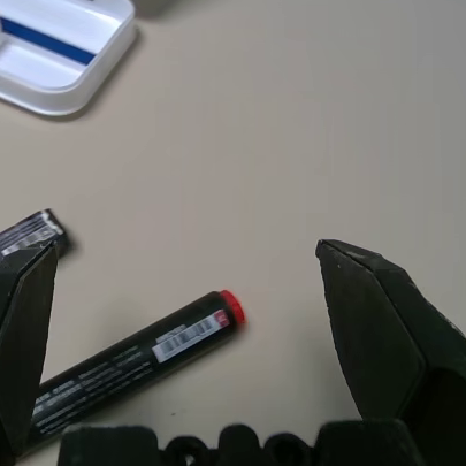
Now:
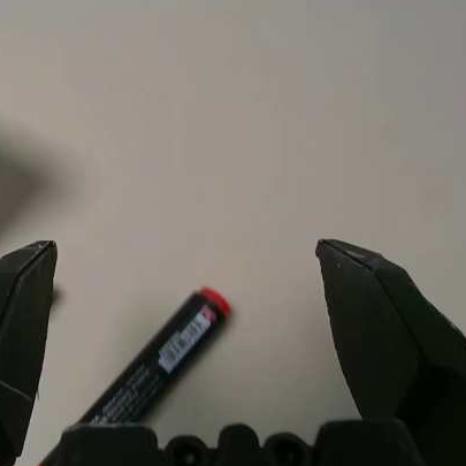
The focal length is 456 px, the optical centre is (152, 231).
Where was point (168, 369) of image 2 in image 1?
[161, 358]
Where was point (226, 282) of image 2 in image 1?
[249, 292]
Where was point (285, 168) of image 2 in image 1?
[349, 197]
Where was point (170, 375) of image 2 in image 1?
[163, 364]
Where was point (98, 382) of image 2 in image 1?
[84, 348]
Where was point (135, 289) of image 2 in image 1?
[153, 267]
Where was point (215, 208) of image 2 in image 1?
[262, 214]
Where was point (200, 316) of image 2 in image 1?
[211, 318]
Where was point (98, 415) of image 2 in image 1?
[73, 381]
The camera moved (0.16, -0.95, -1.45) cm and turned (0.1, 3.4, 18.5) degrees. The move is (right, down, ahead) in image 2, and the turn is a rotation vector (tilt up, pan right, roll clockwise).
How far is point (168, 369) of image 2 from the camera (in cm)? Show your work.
In image 1: (161, 358)
Lens distortion: small
With the camera's turn undone = (161, 358) rotated by (-0.1, -3.4, -18.5) degrees = (174, 354)
Parallax in y = 354 - 369 = -15 px
Pixels from centre = 354 - 231 = 123 px
Depth = (focal length * move down - pixels from centre * move ahead) / parallax = (456 * (-0.95) - 123 * (-1.45)) / (-15) = (-433.2 - (-178.35)) / (-15) = -254.85 / (-15) = 17.0 cm
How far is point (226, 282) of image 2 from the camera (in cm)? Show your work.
In image 1: (249, 292)
Lens distortion: small
With the camera's turn undone = (249, 292) rotated by (-0.1, -3.4, -18.5) degrees = (236, 263)
Parallax in y = 263 - 282 = -19 px
Pixels from centre = 263 - 231 = 32 px
Depth = (focal length * move down - pixels from centre * move ahead) / parallax = (456 * (-0.95) - 32 * (-1.45)) / (-19) = (-433.2 - (-46.4)) / (-19) = -386.8 / (-19) = 20.4 cm
